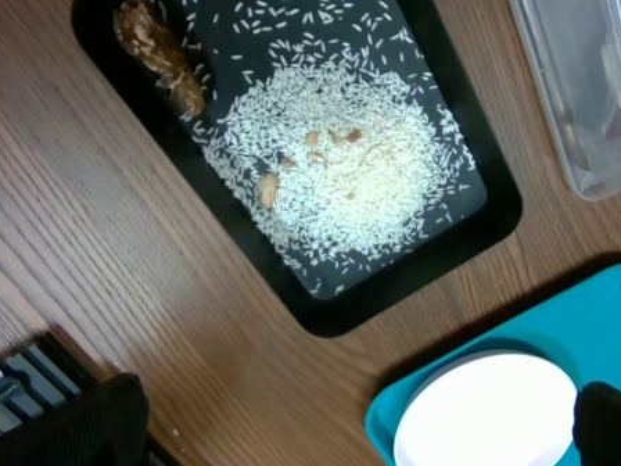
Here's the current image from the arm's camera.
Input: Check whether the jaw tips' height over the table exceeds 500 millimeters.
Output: No
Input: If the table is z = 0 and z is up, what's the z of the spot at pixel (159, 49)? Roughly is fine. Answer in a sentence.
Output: The spot at pixel (159, 49) is 23 millimeters above the table.
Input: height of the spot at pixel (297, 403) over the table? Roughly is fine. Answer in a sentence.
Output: Measured up from the table, the spot at pixel (297, 403) is at 0 millimeters.
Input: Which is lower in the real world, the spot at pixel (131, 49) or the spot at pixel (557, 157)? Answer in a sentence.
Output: The one that's lower is the spot at pixel (557, 157).
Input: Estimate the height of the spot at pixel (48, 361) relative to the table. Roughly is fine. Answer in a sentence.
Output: The spot at pixel (48, 361) is 15 millimeters above the table.
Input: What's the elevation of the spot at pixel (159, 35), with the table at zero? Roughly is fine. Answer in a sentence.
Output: The spot at pixel (159, 35) is 20 millimeters above the table.
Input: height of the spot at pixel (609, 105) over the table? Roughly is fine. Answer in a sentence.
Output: The spot at pixel (609, 105) is 36 millimeters above the table.
